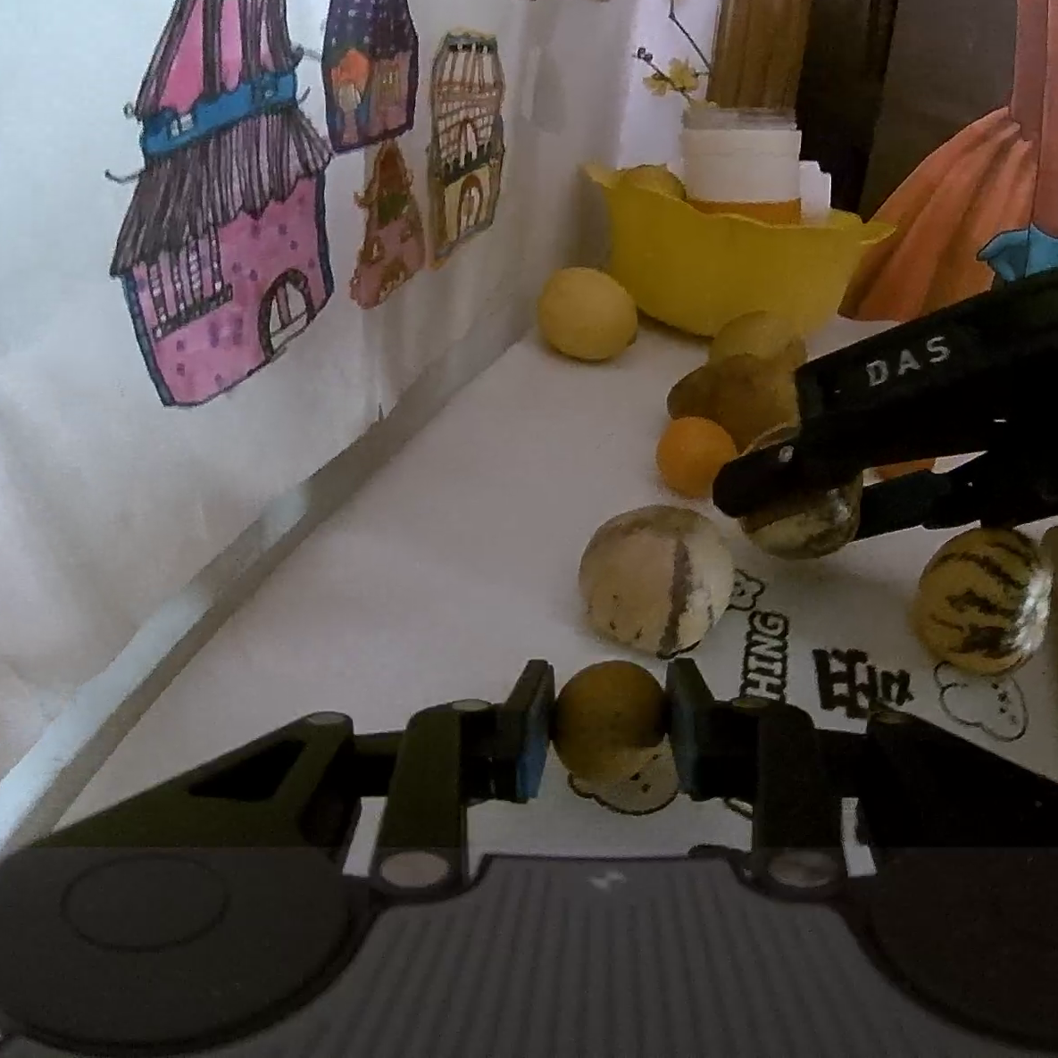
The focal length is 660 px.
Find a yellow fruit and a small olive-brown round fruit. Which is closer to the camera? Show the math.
Yellow fruit: pixel (585, 310), depth ≈ 36.5 cm
Small olive-brown round fruit: pixel (610, 713), depth ≈ 12.7 cm
Comparison: 12.7 < 36.5
Closer: small olive-brown round fruit
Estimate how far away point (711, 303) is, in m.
0.403
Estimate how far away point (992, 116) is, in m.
0.565
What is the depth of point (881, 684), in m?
0.209
